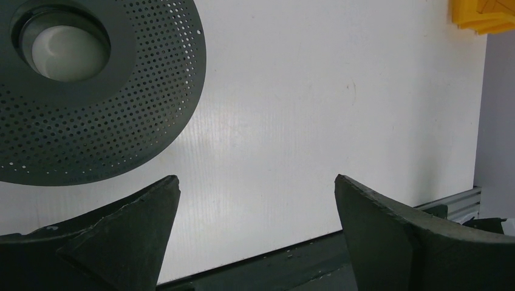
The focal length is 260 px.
Along the approach direction, how far is the black perforated spool past the fingertips? In meters, please. Answer in JSON.
=> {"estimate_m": 0.047}
Which way should I jog the tool to line it up with the black perforated spool, left or right? Answer in JSON.
=> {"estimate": "left"}
